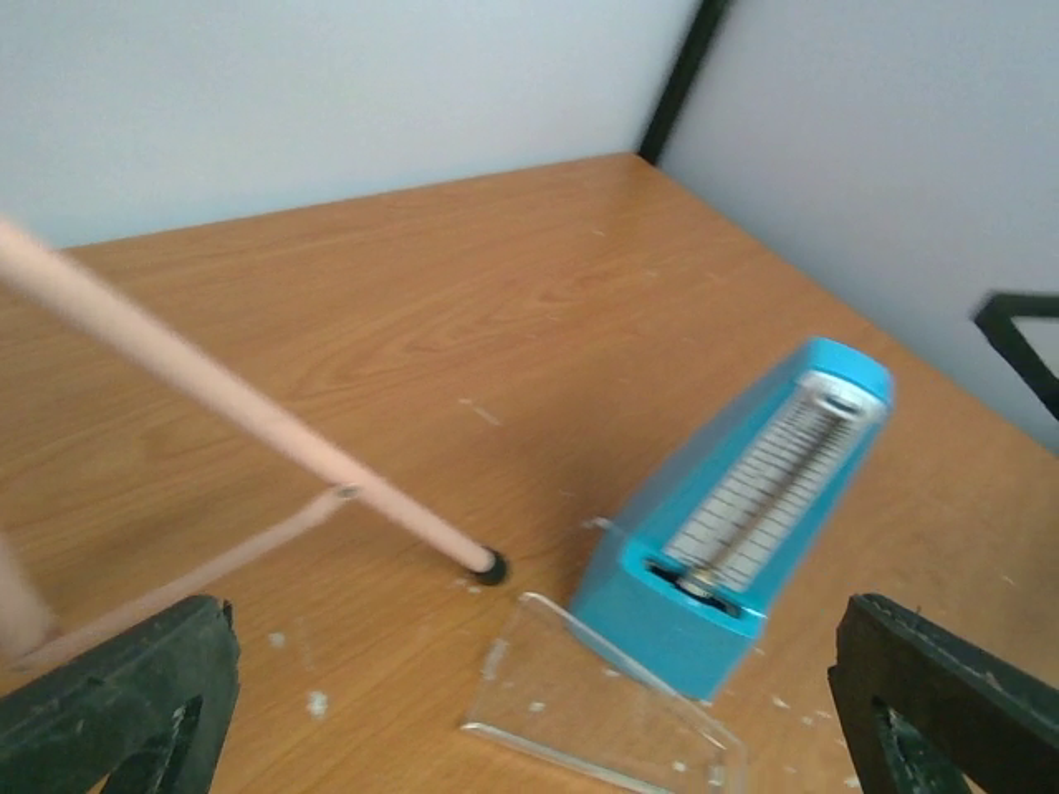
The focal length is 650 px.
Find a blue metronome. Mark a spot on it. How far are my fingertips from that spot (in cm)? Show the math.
Where the fingertips would meet: at (533, 635), depth ≈ 9.5 cm
Blue metronome: at (697, 558), depth ≈ 32.7 cm
Ahead = object depth − fingertip depth = 32.7 − 9.5 = 23.2 cm
Right of the fingertips ≈ 8.6 cm
Down from the fingertips ≈ 4.6 cm
Distance = √(ahead² + right² + down²) = √(23.2² + 8.6² + 4.6²) = 25.2 cm
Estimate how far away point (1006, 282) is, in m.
0.659
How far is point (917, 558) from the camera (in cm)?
48.6
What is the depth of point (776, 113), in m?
0.771
